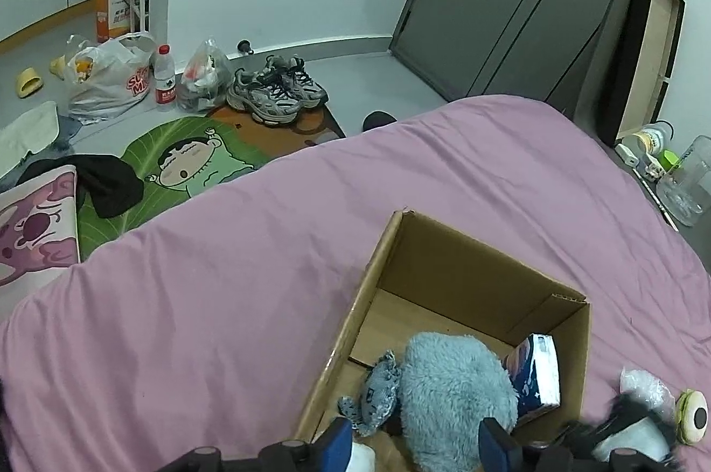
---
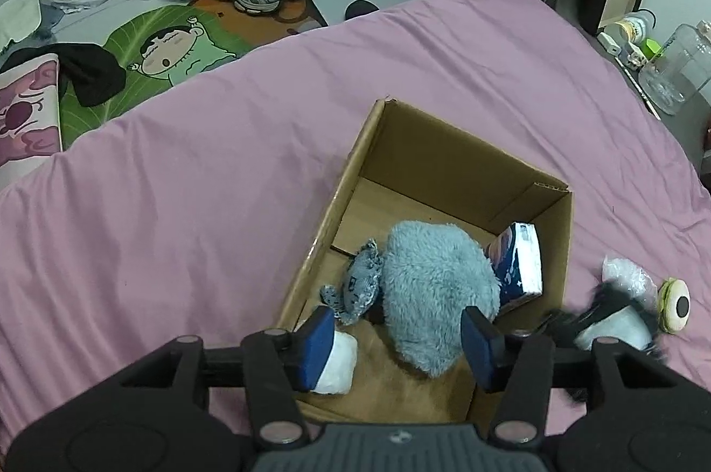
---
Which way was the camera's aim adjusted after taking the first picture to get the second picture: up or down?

Down.

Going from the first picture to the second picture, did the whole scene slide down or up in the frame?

Up.

